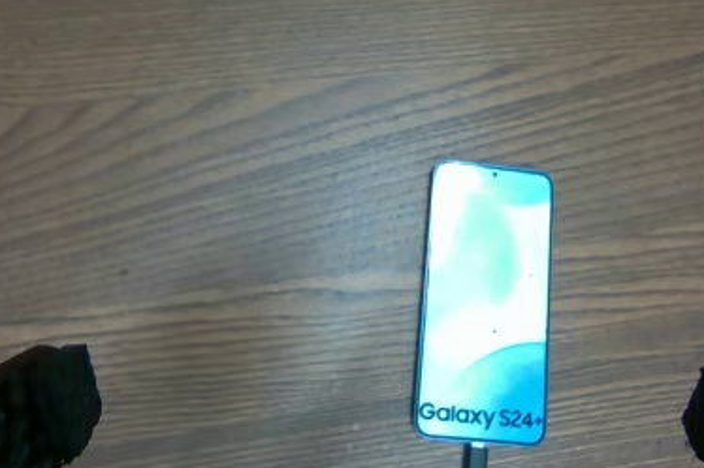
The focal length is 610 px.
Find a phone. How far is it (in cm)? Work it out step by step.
Pixel: (488, 265)
Edge pixels: (478, 440), (494, 166)
Apparent size = √((494 - 478)² + (440 - 166)²) = 274 px
True size ≈ 15.6 cm
Distance = focal length · true size / apparent size = 610 · 15.6 / 274 = 34.7 cm
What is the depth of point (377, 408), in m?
0.340
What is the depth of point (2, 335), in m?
0.325
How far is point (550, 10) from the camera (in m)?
0.410
